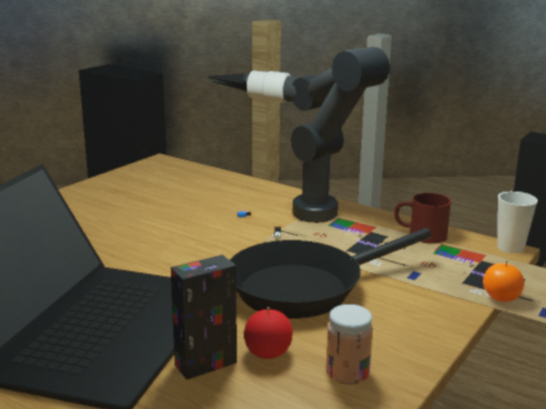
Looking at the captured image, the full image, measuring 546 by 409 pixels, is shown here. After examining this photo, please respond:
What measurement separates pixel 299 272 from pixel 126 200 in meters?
0.539

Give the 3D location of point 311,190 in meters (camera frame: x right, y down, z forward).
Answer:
(0.086, -0.032, 1.552)

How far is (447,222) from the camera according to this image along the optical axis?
1.461 metres

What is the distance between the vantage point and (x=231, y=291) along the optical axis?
3.359ft

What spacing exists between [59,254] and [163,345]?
0.937 feet

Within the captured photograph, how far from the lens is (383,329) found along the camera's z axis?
3.810ft

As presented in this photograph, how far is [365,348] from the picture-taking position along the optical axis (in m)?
1.004

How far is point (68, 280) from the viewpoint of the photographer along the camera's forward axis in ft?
4.091

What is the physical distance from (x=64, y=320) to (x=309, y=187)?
610 mm

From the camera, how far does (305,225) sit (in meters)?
1.549

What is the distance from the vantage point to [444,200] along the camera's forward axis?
1487 millimetres

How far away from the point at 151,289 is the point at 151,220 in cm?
33.7

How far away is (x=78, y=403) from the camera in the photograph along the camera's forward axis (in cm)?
98.5

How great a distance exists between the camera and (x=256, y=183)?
178.8 centimetres

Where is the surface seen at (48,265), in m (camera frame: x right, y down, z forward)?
(-0.377, 0.102, 1.220)

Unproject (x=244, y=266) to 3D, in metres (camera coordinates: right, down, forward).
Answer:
(-0.052, 0.115, 1.320)
